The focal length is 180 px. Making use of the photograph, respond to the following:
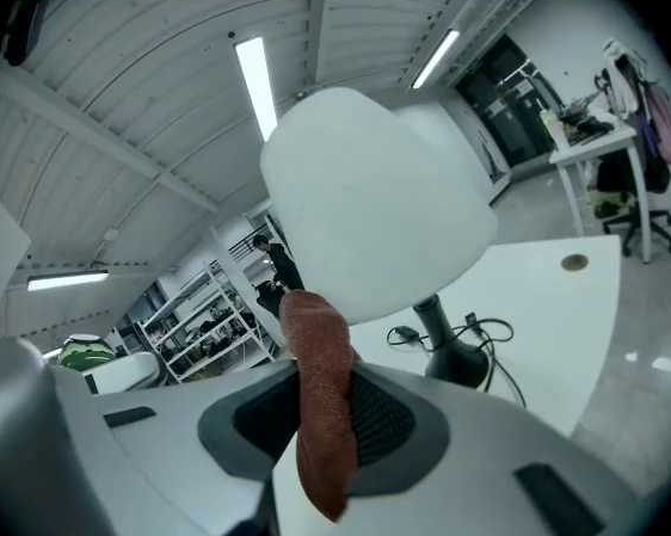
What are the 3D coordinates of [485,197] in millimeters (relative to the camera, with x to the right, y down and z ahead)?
(2864, -1339, 2787)

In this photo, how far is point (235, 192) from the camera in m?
2.981

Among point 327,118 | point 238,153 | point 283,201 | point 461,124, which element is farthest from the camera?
point 461,124

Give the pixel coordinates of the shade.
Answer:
(377, 199)

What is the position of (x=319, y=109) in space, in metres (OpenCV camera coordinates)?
(-0.011, -0.125, 0.114)

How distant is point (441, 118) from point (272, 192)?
422.8 centimetres

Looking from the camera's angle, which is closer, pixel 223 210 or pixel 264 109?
pixel 264 109

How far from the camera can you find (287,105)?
185.7 centimetres

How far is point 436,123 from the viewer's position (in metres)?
2.583

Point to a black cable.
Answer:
(485, 330)

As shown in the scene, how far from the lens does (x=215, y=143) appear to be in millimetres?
1718

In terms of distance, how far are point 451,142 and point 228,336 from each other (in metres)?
5.474

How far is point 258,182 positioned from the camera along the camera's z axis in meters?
3.060

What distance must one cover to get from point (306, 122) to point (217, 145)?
262.5cm

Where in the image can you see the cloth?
(321, 365)

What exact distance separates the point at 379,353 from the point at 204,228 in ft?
12.064

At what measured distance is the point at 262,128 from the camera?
1.547 m

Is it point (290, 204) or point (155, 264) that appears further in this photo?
point (155, 264)

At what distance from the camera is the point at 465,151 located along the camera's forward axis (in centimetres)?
270.0

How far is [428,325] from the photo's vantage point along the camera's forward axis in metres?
0.217
